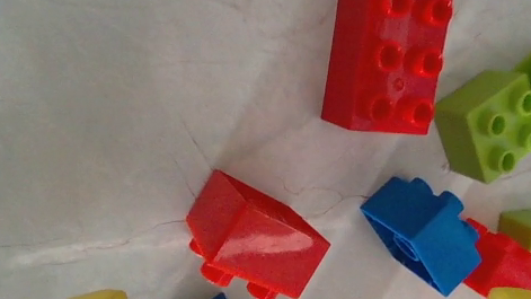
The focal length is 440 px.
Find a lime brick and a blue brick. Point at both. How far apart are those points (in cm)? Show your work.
Lime brick: at (488, 125), depth ~ 15.4 cm
Blue brick: at (418, 225), depth ~ 14.6 cm
Offset across the image ~ 4.2 cm
Depth offset = 15.4 - 14.6 = 0.8 cm
Straight-line distance = sqrt(offset across the image**2 + depth offset**2) = sqrt(4.2**2 + 0.8**2) = 4.3 cm
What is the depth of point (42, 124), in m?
0.118
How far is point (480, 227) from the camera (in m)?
0.182
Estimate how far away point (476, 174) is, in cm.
17.0
